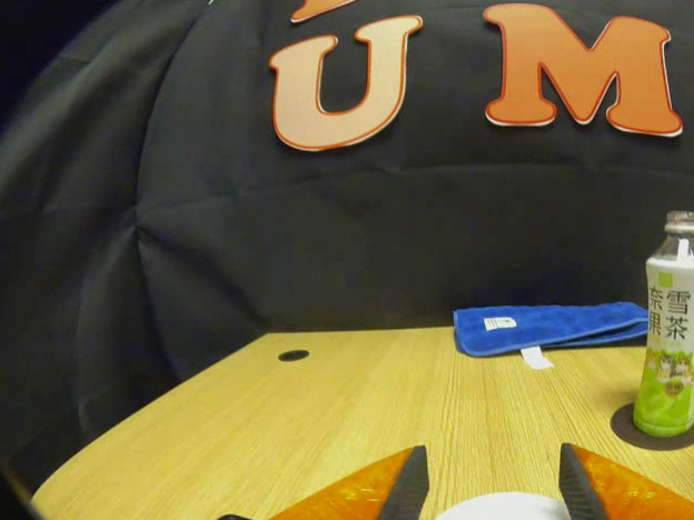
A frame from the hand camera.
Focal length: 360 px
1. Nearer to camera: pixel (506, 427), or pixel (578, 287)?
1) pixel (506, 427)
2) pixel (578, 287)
1
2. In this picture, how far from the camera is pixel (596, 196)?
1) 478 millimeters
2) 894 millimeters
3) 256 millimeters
1
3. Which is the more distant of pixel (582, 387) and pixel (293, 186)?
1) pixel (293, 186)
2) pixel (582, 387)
1
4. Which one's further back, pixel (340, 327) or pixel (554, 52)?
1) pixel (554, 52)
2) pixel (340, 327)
2
